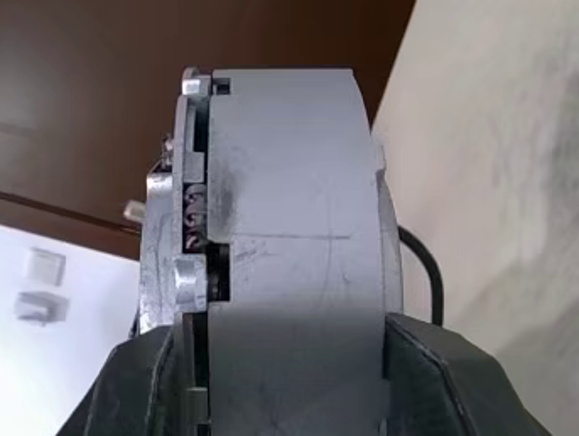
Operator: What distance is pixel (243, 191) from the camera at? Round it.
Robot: 10 centimeters
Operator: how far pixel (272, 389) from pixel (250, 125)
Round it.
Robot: 4 centimeters
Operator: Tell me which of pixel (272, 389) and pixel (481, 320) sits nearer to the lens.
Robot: pixel (272, 389)
